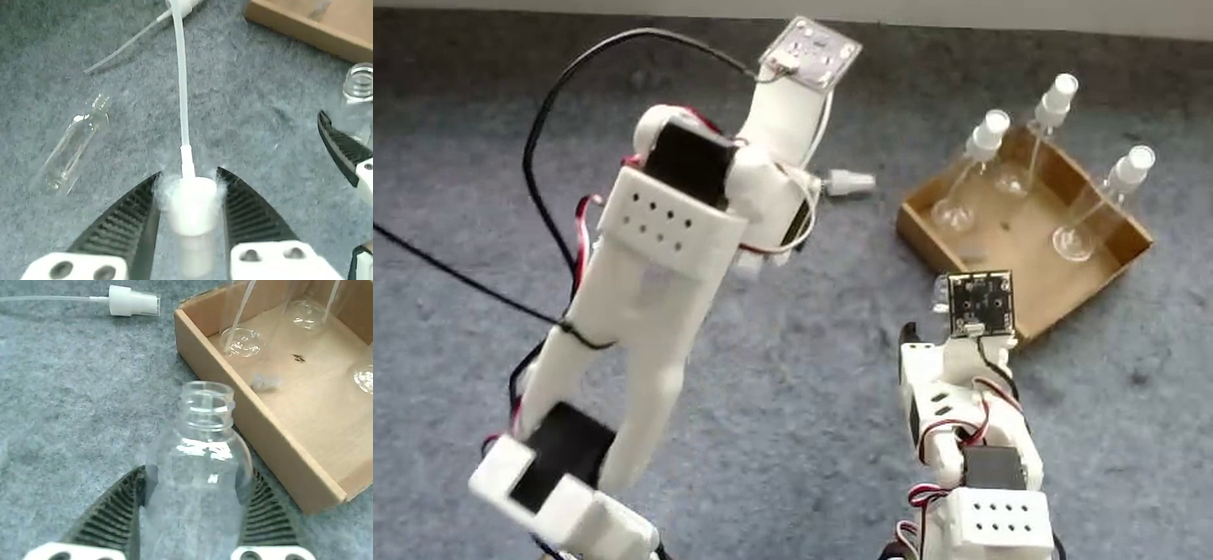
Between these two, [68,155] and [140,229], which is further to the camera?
[68,155]

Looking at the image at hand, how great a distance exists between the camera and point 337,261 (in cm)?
27.8

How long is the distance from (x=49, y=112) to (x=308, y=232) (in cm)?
30.1

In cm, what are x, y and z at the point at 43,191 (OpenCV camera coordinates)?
(-15.6, 5.5, 28.6)

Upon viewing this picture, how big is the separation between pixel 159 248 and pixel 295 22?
0.841 feet

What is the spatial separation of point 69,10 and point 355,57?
0.928 feet

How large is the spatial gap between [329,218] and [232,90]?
0.549ft

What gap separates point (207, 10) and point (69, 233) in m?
0.28

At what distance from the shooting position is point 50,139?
281 millimetres

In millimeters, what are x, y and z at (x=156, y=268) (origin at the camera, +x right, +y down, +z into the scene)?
(-33, 139, 287)

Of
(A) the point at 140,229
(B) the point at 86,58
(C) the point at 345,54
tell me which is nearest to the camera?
(A) the point at 140,229

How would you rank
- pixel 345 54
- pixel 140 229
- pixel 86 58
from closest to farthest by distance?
pixel 140 229 < pixel 345 54 < pixel 86 58

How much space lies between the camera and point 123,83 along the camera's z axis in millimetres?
273

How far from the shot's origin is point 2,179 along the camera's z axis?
28.7 centimetres

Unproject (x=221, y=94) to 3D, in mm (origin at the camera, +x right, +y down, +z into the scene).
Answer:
(35, -48, 269)

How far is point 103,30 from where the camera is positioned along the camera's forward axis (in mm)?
270

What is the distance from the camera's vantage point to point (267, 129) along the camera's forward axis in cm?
27.0

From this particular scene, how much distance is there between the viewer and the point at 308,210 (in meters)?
0.28

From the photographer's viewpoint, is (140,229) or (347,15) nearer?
(140,229)

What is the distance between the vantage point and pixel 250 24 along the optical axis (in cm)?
26.3

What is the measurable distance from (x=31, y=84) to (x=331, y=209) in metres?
0.34

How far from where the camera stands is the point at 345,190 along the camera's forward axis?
27.2 centimetres

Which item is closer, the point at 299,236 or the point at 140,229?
the point at 140,229
